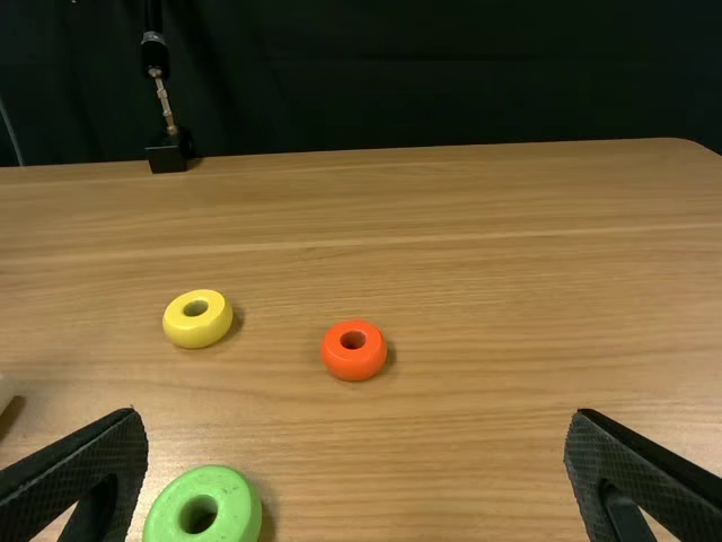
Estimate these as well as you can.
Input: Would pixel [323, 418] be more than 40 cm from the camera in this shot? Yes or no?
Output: no
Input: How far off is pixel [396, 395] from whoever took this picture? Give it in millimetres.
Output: 275 mm
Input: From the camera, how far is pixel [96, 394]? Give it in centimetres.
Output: 28.4 cm
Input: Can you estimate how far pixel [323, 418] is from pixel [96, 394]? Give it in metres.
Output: 0.151 m
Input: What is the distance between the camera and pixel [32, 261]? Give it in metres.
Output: 0.413 m
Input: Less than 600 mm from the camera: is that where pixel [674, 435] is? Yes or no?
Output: yes
